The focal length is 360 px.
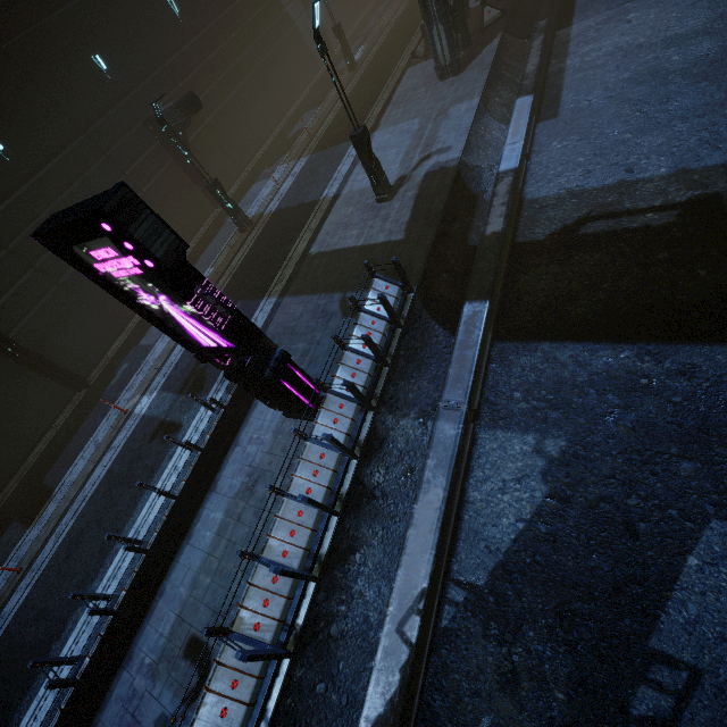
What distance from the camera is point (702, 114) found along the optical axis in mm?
10523

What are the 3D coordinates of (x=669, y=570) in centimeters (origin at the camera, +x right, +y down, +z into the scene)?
(482, 326, 572)

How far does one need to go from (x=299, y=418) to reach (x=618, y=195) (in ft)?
35.3

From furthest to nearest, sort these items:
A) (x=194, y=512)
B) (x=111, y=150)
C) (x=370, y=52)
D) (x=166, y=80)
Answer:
(x=370, y=52)
(x=166, y=80)
(x=111, y=150)
(x=194, y=512)

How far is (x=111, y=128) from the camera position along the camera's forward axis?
1644cm

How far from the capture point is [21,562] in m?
11.0

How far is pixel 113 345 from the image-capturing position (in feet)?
55.3

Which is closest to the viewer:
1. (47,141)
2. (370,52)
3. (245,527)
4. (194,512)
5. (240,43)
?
(245,527)

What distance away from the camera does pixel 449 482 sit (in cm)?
721

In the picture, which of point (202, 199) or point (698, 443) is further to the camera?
point (202, 199)

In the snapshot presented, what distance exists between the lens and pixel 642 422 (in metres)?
6.98

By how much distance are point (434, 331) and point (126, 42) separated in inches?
804

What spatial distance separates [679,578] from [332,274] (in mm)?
10958

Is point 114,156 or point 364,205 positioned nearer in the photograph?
point 364,205

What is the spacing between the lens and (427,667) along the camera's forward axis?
6340 millimetres

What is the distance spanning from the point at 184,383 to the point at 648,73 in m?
19.3

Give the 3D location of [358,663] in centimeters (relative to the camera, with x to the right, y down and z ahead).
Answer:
(-9, 551, 666)

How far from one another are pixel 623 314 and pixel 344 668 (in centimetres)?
932

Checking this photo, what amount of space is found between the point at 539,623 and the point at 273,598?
15.1ft

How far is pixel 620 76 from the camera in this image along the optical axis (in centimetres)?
1316

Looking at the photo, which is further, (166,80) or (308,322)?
(166,80)

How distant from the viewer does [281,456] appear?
8.95 meters

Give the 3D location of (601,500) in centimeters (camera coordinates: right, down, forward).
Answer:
(431, 248, 659)
